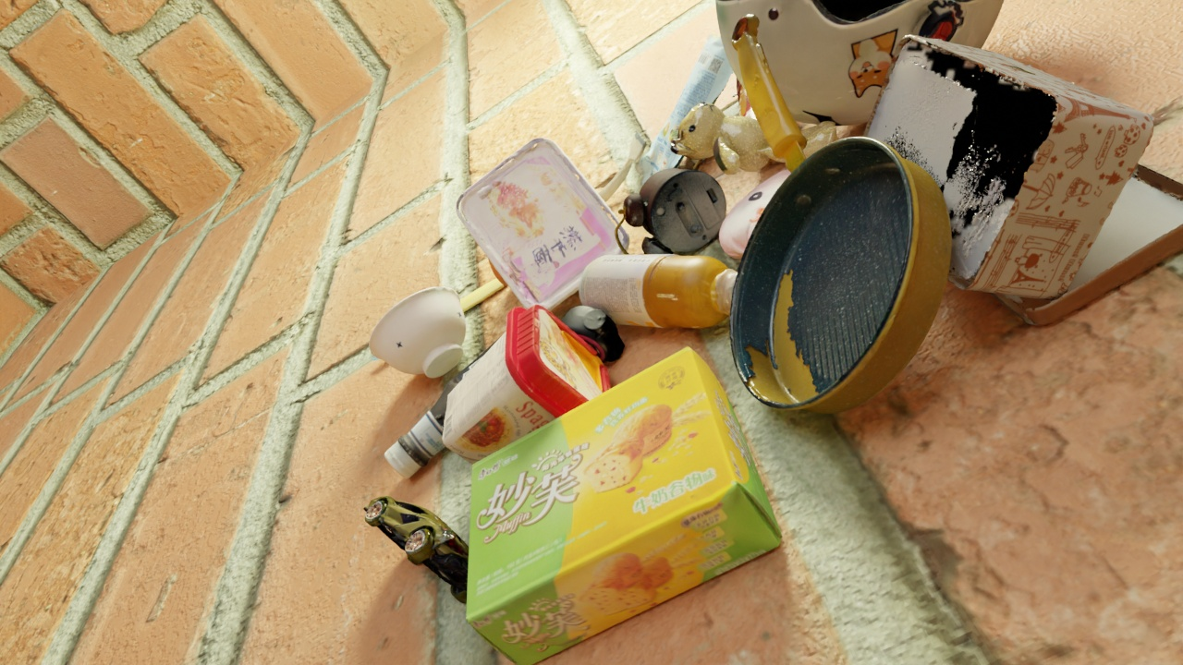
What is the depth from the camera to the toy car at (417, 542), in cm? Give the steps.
Opposite edges: (366, 507), (466, 595)
Real size across the line of sight ≈ 11.0 cm
Size in pixels = √((466 - 366)² + (595 - 507)²) = 133 px
Focal length ≈ 850 px
Depth = focal length × real size / size in pixels = 850 × 11.0 / 133 = 70.3 cm
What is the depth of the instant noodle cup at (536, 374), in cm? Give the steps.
Opposite edges: (443, 444), (602, 356)
Real size across the line of sight ≈ 15.9 cm
Size in pixels = √((602 - 443)² + (444 - 356)²) = 182 px
Depth = focal length × real size / size in pixels = 850 × 15.9 / 182 = 74.3 cm
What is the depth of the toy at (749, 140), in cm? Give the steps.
Opposite edges: (671, 131), (813, 153)
Real size across the line of sight ≈ 13.8 cm
Size in pixels = √((813 - 671)² + (153 - 131)²) = 144 px
Depth = focal length × real size / size in pixels = 850 × 13.8 / 144 = 81.5 cm
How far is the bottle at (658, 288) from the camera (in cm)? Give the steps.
Opposite edges: (579, 288), (732, 293)
Real size across the line of sight ≈ 14.0 cm
Size in pixels = √((732 - 579)² + (293 - 288)²) = 153 px
Depth = focal length × real size / size in pixels = 850 × 14.0 / 153 = 77.8 cm
